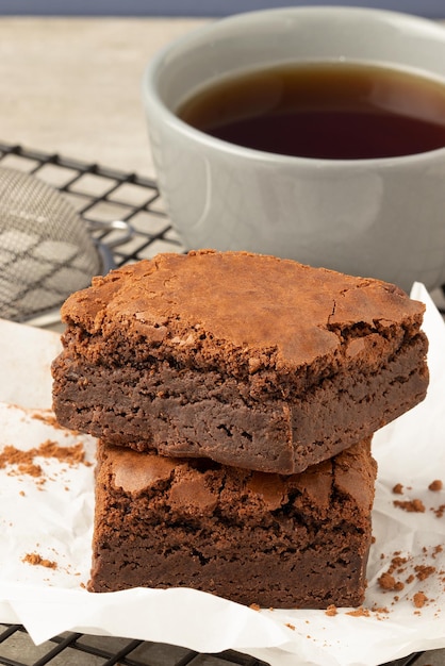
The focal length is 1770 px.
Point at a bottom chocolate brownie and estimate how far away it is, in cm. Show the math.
Position in the image: (235, 529)
Edges: (95, 520), (369, 535)
Size in pixels = sqrt((369 - 95)^2 + (535 - 520)^2) = 274 px
True size ≈ 6.1 cm
Distance from the camera = focal length * true size / size in pixels = 1770 * 6.1 / 274 = 39.4 cm
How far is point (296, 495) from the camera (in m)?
0.39
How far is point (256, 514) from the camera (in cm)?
38.7
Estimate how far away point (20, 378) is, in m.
0.46
